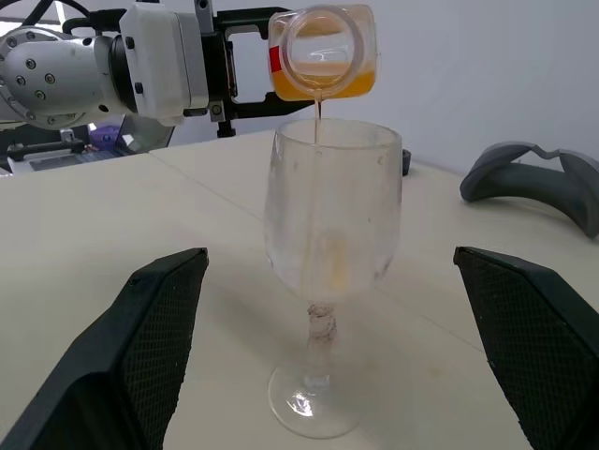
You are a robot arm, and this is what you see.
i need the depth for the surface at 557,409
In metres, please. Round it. 0.06 metres
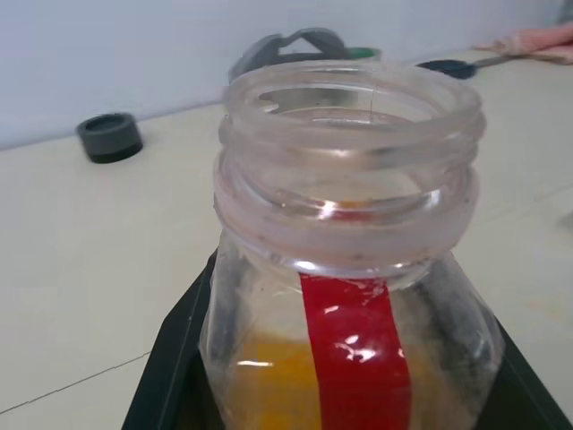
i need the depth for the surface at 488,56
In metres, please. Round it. 0.71 metres
